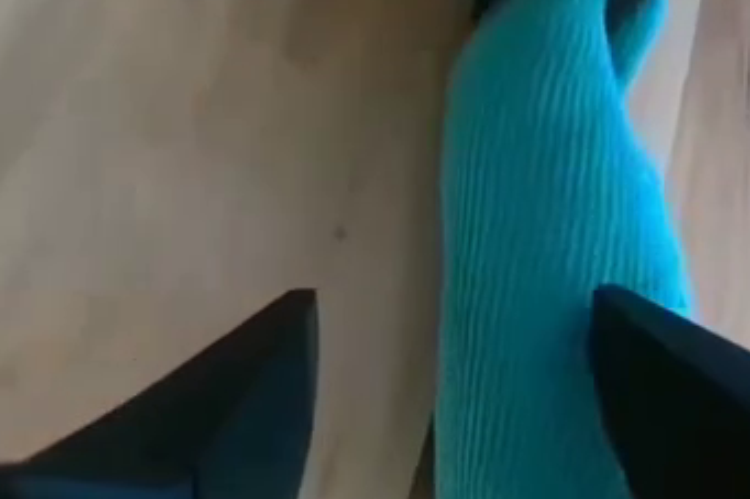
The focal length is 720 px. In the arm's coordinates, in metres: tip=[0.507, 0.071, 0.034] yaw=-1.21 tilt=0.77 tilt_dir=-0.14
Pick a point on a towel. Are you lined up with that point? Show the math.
Towel: at (537, 304)
Spot straight below the gripper: (364, 338)
Gap right in the picture ≈ 0.014 m
Gap up in the picture ≈ 0.003 m
Picture right, in the arm's axes = (cos(yaw), sin(yaw)) = (cos(-1.21), sin(-1.21)) = (0.353, -0.936)
Picture up, in the arm's axes = (-sin(yaw), cos(yaw)) = (0.936, 0.353)
Move = gap right × picture right + gap up × picture up = 0.014 × (0.353, -0.936) + 0.003 × (0.936, 0.353) = (0.008, -0.012) m
New position = tip + move = (0.507, 0.071) + (0.008, -0.012) = (0.515, 0.059) m
Distance to move = √(0.008² + (-0.012)²) = 0.014 m
Lined up (within 0.02 m)? 0.014 < 0.02, so yes
